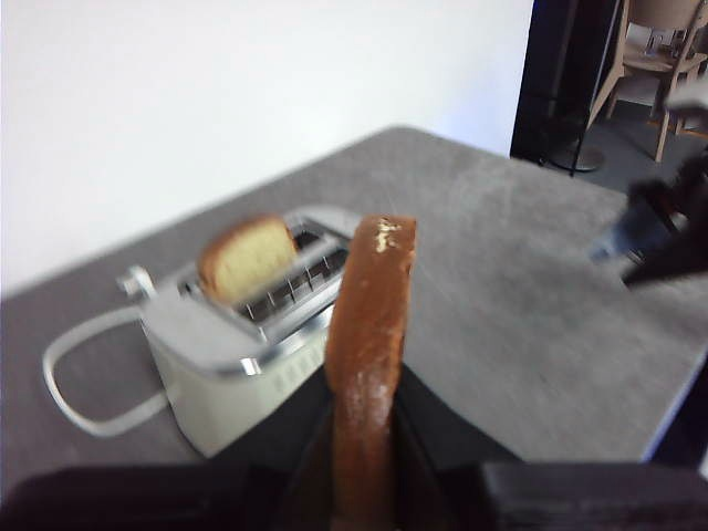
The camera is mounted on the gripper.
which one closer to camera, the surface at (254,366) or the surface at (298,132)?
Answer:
surface at (254,366)
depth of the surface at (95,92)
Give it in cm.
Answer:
72.0
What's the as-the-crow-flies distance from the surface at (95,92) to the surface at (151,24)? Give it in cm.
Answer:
12.9
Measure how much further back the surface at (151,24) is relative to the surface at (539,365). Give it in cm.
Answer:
12.0
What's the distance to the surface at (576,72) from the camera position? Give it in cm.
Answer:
263.6
